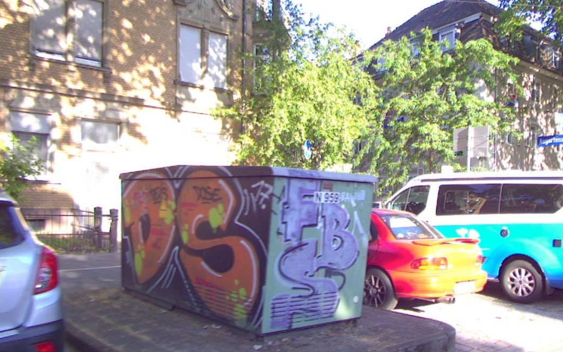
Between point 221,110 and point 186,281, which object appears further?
point 221,110

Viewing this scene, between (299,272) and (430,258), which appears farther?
(430,258)

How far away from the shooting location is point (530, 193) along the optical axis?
8.67 m

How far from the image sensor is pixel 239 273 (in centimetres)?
505

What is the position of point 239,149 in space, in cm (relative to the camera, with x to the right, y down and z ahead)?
(-139, -82, 1786)

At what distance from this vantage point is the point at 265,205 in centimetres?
490

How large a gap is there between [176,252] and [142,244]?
87 cm

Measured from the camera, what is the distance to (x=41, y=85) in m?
15.8

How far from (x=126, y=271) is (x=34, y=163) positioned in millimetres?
8117

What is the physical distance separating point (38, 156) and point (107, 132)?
2.14m

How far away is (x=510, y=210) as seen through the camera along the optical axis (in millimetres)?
8560

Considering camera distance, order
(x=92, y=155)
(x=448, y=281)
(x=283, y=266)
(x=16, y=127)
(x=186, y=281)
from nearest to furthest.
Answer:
(x=283, y=266) → (x=186, y=281) → (x=448, y=281) → (x=16, y=127) → (x=92, y=155)

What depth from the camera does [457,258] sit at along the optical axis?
7.04 m

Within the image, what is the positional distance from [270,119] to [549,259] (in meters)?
9.07

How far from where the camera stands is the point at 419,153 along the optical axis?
29733mm

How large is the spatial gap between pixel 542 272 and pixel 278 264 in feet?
17.3

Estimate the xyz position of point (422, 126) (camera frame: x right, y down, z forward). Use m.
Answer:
(6.42, -2.13, 24.15)

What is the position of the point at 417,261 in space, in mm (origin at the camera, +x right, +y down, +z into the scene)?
(1790, 1085, 6910)

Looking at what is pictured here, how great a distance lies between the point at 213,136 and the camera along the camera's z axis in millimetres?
19735

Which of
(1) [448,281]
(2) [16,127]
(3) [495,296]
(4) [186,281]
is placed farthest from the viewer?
(2) [16,127]

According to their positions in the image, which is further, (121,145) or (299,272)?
(121,145)

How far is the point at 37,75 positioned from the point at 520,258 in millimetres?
13885

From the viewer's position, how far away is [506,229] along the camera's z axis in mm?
8508
